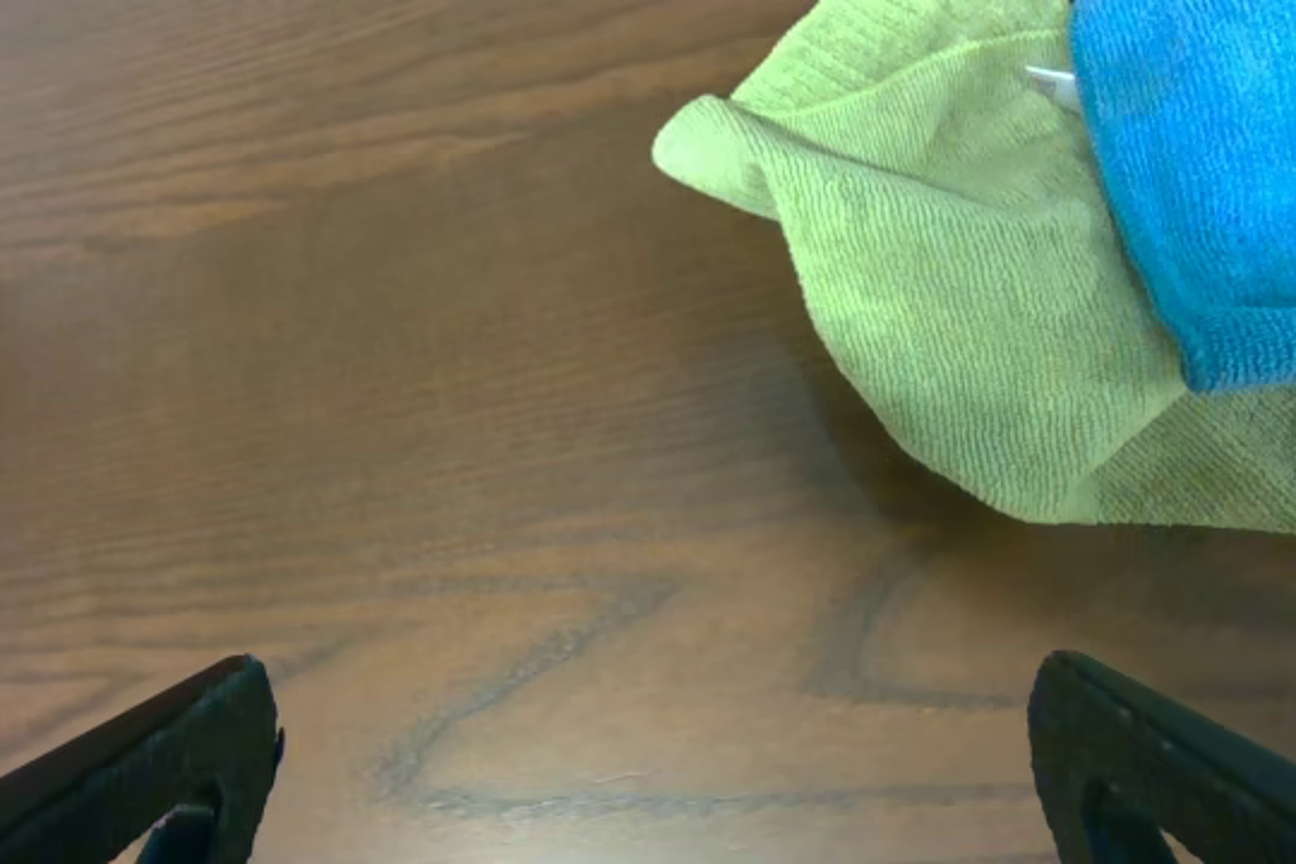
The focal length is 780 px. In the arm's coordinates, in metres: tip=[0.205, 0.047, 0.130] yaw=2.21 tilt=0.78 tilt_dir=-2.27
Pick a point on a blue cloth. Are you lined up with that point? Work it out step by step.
Blue cloth: pixel (1249, 97)
Going straight down, the gripper lands at: (749, 702)
Error right in the image: about 0.134 m
Error up in the image: about 0.146 m
Image right, in the arm's axes = (cos(yaw), sin(yaw)) = (cos(2.21), sin(2.21)) = (-0.597, 0.803)
Image up, in the arm's axes = (-sin(yaw), cos(yaw)) = (-0.803, -0.597)
Move = error right * image right + error up * image up = 0.134 * (-0.597, 0.803) + 0.146 * (-0.803, -0.597) = (-0.197, 0.020) m
Goal = tip + move = (0.205, 0.047) + (-0.197, 0.020) = (0.008, 0.067) m
Length of the move = sqrt((-0.197)^2 + 0.020^2) = 0.198 m
Lined up (within 0.02 m)? 0.198 >= 0.02, so no
